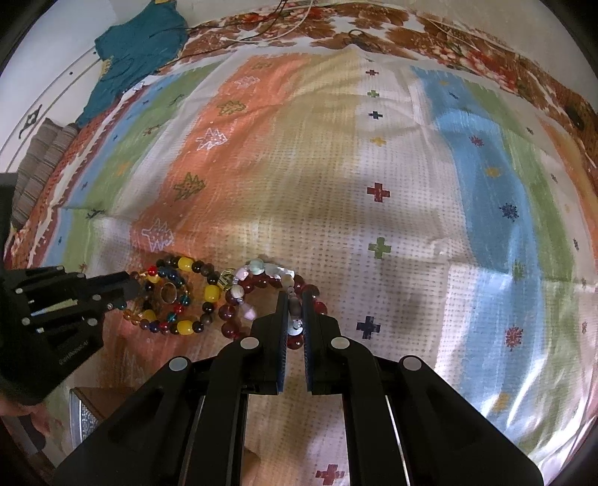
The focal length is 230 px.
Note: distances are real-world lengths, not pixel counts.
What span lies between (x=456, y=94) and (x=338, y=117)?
235mm

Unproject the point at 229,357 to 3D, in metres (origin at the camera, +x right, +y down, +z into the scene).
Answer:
(-0.023, 0.038, 0.069)

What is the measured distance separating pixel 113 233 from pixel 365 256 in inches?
10.13

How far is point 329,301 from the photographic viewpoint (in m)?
0.154

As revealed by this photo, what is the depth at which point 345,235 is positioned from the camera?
16.2cm

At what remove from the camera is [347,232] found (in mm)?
163

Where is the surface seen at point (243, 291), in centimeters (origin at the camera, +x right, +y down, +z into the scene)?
(-4.0, 3.4, 16.1)

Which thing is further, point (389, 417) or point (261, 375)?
point (261, 375)

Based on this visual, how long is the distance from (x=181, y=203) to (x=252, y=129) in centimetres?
11.5

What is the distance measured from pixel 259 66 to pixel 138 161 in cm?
25.8

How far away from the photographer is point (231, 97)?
27.3cm

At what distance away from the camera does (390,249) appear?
15.4 centimetres

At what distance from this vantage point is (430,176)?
182 millimetres

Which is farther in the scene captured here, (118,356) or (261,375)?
(118,356)

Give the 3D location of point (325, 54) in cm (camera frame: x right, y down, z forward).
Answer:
(5.0, -35.4, 31.6)

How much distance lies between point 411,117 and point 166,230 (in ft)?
0.962

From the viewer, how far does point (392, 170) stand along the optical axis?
189 mm

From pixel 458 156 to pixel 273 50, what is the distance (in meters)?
0.409

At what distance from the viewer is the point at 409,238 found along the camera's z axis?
15.4cm

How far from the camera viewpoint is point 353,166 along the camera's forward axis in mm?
195

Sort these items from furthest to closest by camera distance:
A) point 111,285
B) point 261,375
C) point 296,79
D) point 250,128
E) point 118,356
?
point 296,79 > point 250,128 > point 118,356 > point 111,285 > point 261,375

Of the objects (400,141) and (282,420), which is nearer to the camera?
(282,420)

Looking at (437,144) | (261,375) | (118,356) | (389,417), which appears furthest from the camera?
(437,144)
